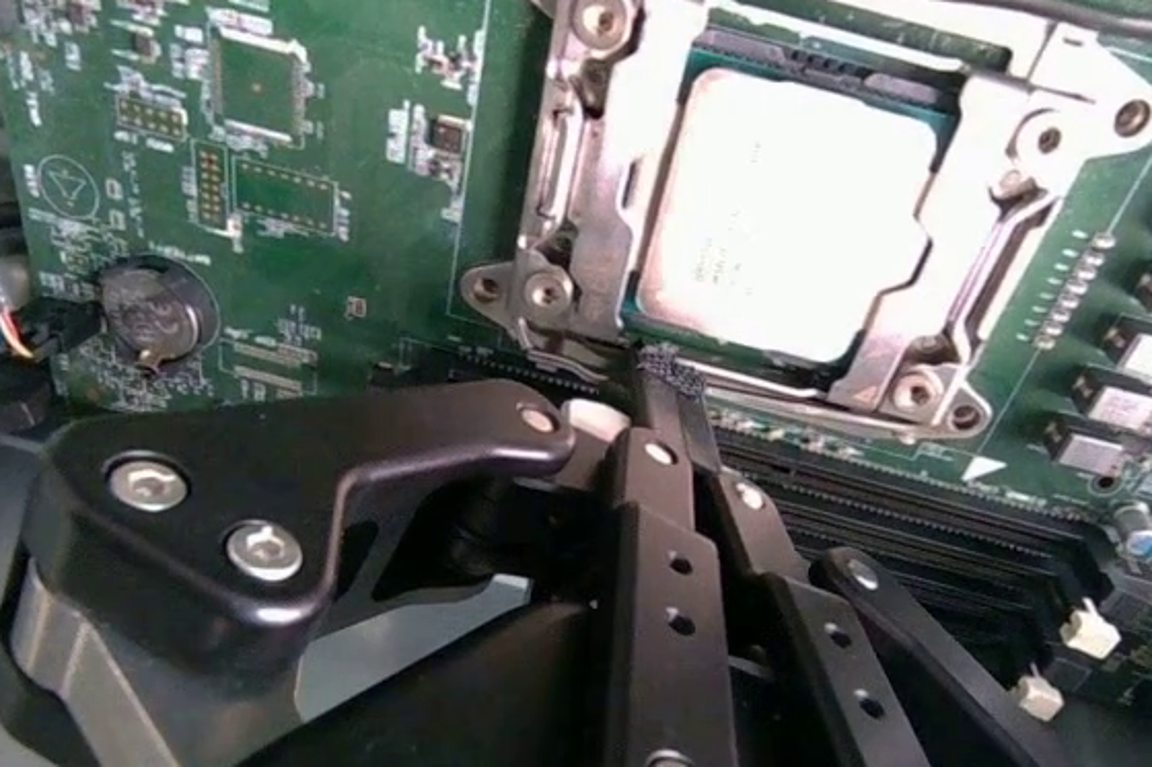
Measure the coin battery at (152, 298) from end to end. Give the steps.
Actual size: about 2.2 cm
Edges: (131, 259), (184, 359)
Size in pixels = sqrt((184 - 131)^2 + (359 - 259)^2) = 113 px
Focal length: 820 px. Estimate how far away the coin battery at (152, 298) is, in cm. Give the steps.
Depth = focal length * actual size / size in pixels = 820 * 2.2 / 113 = 16.0 cm
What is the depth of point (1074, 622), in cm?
15.5
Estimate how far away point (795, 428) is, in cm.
16.2
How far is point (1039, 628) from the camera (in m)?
0.166
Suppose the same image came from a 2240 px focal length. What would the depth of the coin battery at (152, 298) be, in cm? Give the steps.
Depth = focal length * actual size / size in pixels = 2240 * 2.2 / 113 = 43.6 cm
